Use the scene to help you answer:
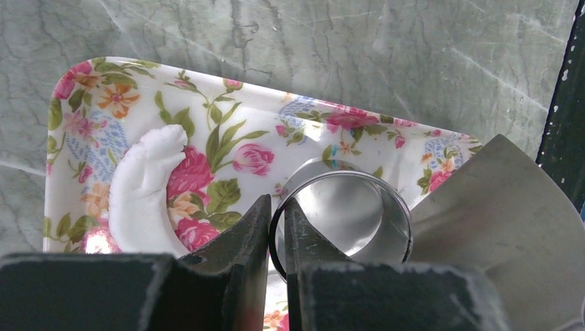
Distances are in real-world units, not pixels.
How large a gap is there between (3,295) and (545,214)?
0.505 ft

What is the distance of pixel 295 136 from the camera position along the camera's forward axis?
0.507 feet

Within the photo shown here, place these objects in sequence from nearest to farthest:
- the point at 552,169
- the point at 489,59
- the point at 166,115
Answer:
1. the point at 166,115
2. the point at 489,59
3. the point at 552,169

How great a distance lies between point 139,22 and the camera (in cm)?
12.4

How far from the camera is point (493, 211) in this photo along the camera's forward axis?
0.431ft

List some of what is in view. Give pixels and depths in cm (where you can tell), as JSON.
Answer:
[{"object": "floral tray", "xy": [202, 106], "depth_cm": 13.8}, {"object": "metal ring cutter", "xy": [347, 215]}, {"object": "curved white dough scrap", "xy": [137, 200], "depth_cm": 13.1}, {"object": "shiny metal blade", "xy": [506, 229], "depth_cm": 12.5}]

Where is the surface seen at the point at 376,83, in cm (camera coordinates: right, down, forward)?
(4.3, -4.2, 16.2)

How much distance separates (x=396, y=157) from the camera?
17.6cm

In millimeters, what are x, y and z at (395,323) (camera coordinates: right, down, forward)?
(10, 15, 30)

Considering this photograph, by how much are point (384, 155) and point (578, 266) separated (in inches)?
3.59

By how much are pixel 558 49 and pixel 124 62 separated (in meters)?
0.239

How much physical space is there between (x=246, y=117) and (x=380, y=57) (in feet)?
0.244

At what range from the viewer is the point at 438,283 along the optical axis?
3.3 cm

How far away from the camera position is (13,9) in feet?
0.367

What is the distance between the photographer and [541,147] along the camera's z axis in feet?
0.693

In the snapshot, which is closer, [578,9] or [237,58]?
[237,58]

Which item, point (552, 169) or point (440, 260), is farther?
point (552, 169)

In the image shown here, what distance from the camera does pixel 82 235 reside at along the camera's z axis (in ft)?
0.456
